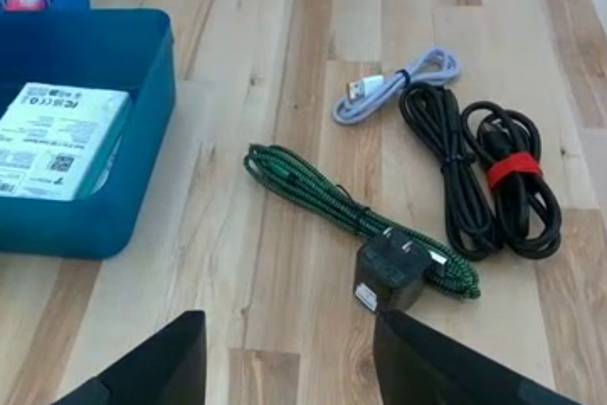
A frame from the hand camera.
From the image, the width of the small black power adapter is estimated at 4.1 cm.
